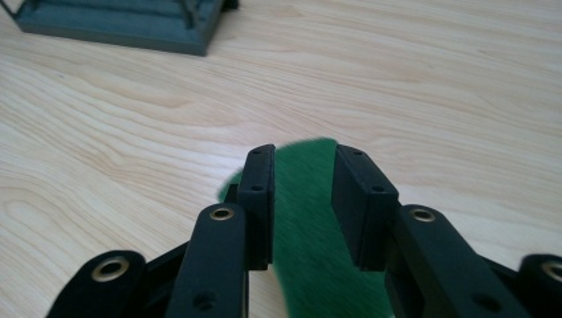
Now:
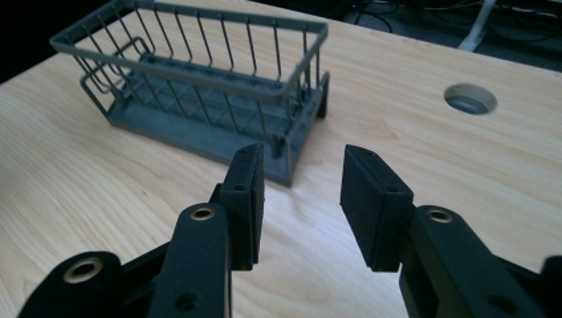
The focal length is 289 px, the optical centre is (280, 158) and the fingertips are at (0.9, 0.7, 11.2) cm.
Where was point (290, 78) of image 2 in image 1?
out of view
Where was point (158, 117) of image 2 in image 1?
[71, 12]
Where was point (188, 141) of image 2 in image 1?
[104, 28]
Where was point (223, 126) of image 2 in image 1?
[136, 11]
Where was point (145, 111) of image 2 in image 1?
[57, 10]
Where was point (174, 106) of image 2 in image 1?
[86, 2]
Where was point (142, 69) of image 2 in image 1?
out of view
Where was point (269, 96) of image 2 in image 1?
out of view
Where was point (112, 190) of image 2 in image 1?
[25, 78]
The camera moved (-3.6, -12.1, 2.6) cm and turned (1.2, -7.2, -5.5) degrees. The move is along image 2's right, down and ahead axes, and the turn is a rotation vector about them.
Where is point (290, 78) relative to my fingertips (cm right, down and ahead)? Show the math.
Same point in image 1: out of view, so can't triangulate
Estimated depth ≈ 19.9 cm
Right of the camera = (x - centre x) * depth / focal length = (290 - 280) * 19.9 / 289 = 0.7 cm
Down from the camera = (y - centre y) * depth / focal length = (78 - 158) * 19.9 / 289 = -5.5 cm
Offset = (right, down, depth) - fingertips = (0.7, -5.5, 19.9) - (0.9, 0.7, 11.2) = (-0.2, -6.2, 8.7) cm
Between the fingers? no
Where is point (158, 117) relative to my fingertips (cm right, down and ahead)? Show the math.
Same point in image 1: (71, 12)
Lens distortion: small
Without the rotation = (71, 12) rotated by (-1.2, 7.2, 5.5) degrees = (137, 14)
Shift in y = 14 - 117 = -103 px
Pixels from centre = 14 - 158 = -144 px
Depth = (focal length * move down - pixels from centre * move ahead) / shift = (289 * (-12.1) - (-144) * 2.6) / (-103) = (-3496.9 - (-374.4)) / (-103) = -3122.5 / (-103) = 30.3 cm
Right of the camera = (x - centre x) * depth / focal length = (158 - 280) * 30.3 / 289 = -12.8 cm
Down from the camera = (y - centre y) * depth / focal length = (117 - 158) * 30.3 / 289 = -4.3 cm
Offset = (right, down, depth) - fingertips = (-12.8, -4.3, 30.3) - (0.9, 0.7, 11.2) = (-13.7, -5.0, 19.1) cm
Between the fingers? no
